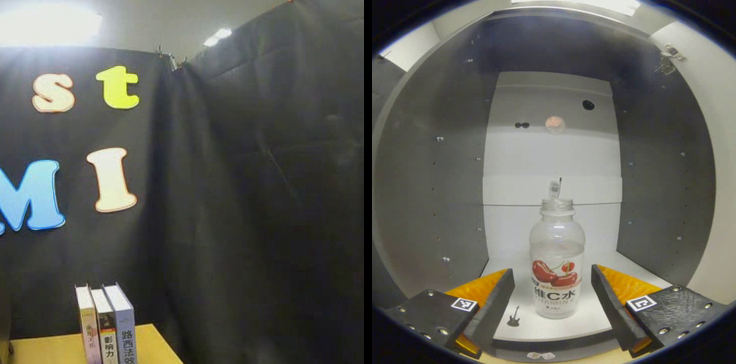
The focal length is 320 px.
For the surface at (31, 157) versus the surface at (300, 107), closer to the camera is the surface at (300, 107).
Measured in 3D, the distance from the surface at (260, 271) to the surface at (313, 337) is 9.6 centimeters.
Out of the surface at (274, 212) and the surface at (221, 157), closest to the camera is the surface at (274, 212).
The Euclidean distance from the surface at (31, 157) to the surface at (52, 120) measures 6.8 centimeters.
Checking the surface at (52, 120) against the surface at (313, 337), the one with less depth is the surface at (313, 337).
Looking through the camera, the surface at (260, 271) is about 31.1 centimeters away.
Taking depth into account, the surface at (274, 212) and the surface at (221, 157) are 11.1 centimeters apart.
